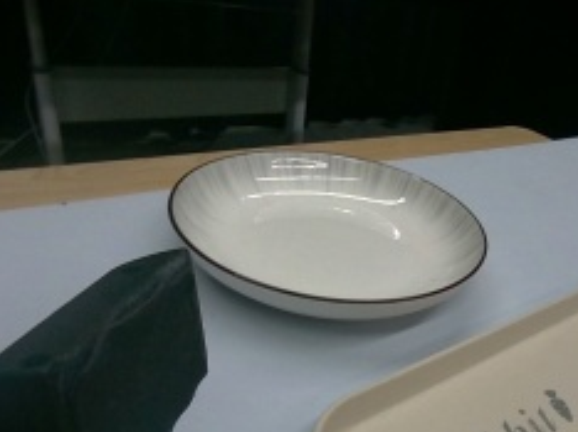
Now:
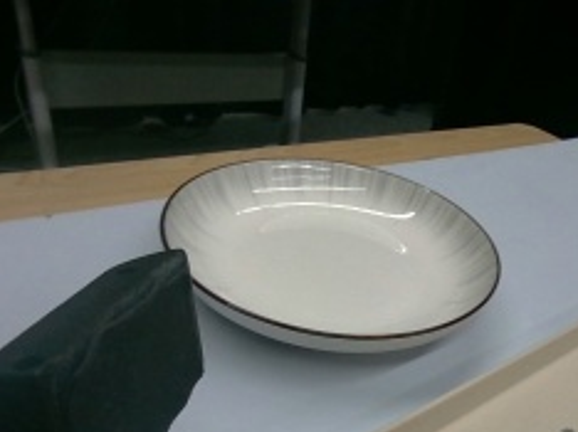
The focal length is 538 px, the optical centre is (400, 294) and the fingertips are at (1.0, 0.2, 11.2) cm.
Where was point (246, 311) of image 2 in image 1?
[248, 278]
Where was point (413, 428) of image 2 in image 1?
[401, 385]
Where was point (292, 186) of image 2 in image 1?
[292, 176]
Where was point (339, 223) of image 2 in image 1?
[336, 209]
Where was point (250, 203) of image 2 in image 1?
[252, 191]
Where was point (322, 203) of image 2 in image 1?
[320, 191]
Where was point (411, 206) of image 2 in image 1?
[405, 194]
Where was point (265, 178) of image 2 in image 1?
[266, 169]
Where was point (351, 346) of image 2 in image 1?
[346, 310]
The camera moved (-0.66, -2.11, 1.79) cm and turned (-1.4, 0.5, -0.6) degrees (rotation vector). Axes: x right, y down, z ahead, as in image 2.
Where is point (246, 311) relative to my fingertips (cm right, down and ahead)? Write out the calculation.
In image 1: (248, 278)
Lens distortion: small
With the camera's turn undone = (248, 278) rotated by (1.4, -0.5, 0.6) degrees = (243, 263)
Shift in y = 263 - 311 = -48 px
Pixels from centre = 263 - 294 = -31 px
Depth = (focal length × move down - pixels from centre × move ahead) / shift = (538 × (-2.11) - (-31) × 1.79) / (-48) = (-1135.18 - (-55.49)) / (-48) = -1079.69 / (-48) = 22.5 cm
Right of the camera = (x - centre x) × depth / focal length = (246 - 400) × 22.5 / 538 = -6.4 cm
Down from the camera = (y - centre y) × depth / focal length = (311 - 294) × 22.5 / 538 = 0.7 cm
From the fingertips = (right, down, depth) - fingertips = (-6.4, 0.7, 22.5) - (1.0, 0.2, 11.2) = (-7.4, 0.5, 11.3) cm
If I closed now, would that point be between the fingertips? no
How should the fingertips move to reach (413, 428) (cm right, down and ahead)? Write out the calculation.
In image 1: (401, 385)
Lens distortion: small
With the camera's turn undone = (401, 385) rotated by (1.4, -0.5, 0.6) degrees = (395, 372)
Shift in y = 372 - 428 = -56 px
Pixels from centre = 372 - 294 = 78 px
Depth = (focal length × move down - pixels from centre × move ahead) / shift = (538 × (-2.11) - 78 × 1.79) / (-56) = (-1135.18 - 139.62) / (-56) = -1274.8 / (-56) = 22.8 cm
Right of the camera = (x - centre x) × depth / focal length = (413 - 400) × 22.8 / 538 = 0.6 cm
Down from the camera = (y - centre y) × depth / focal length = (428 - 294) × 22.8 / 538 = 5.7 cm
From the fingertips = (right, down, depth) - fingertips = (0.6, 5.7, 22.8) - (1.0, 0.2, 11.2) = (-0.4, 5.5, 11.6) cm
If I closed now, would that point be between the fingertips? no
